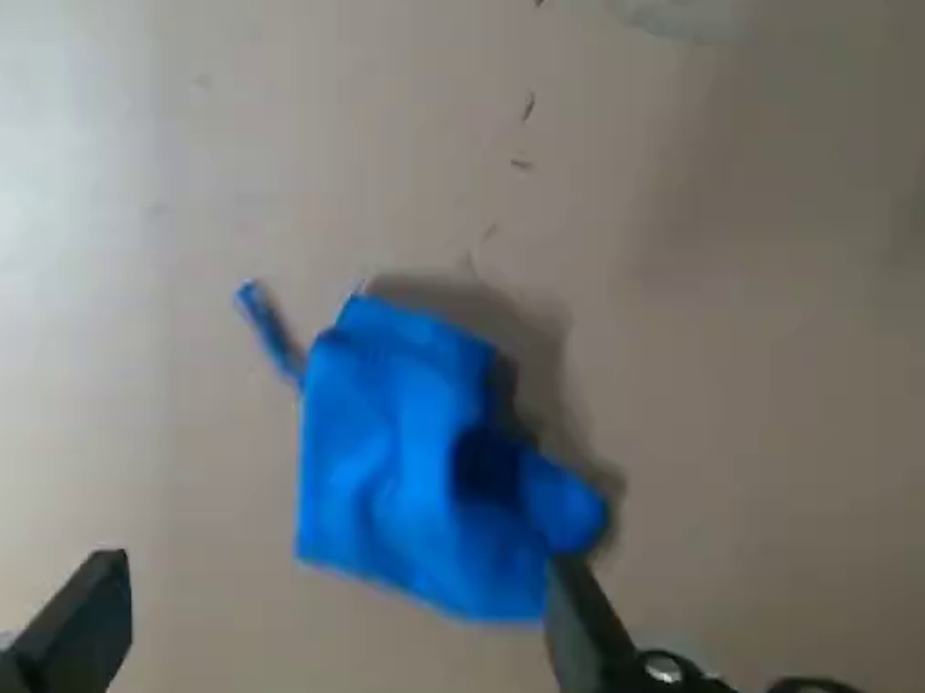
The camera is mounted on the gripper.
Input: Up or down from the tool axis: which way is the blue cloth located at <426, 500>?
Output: down
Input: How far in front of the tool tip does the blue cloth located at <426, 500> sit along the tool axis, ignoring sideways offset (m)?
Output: about 0.124 meters
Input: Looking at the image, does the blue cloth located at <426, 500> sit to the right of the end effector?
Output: yes
